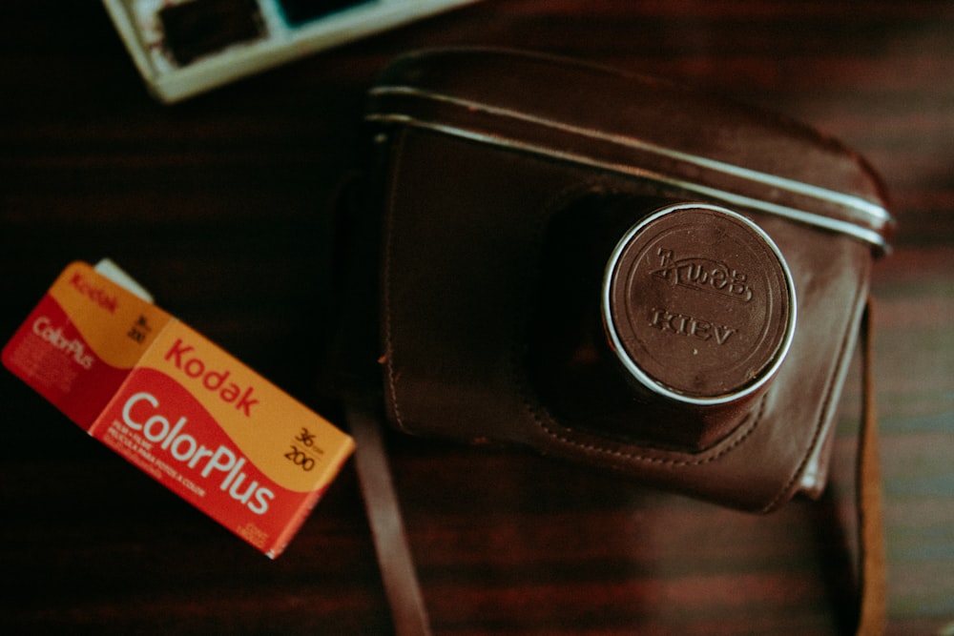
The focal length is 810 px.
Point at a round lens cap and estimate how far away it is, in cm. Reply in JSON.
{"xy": [699, 303], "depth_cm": 18.8}
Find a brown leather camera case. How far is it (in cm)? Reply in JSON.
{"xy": [581, 172], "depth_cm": 22.8}
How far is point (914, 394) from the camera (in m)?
0.28
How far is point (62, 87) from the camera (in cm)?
26.6
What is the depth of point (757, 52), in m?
0.29
